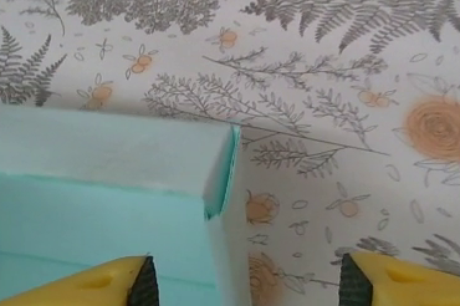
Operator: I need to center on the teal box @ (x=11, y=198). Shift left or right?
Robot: left
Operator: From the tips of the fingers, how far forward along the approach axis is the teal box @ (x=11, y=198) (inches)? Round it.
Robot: 4
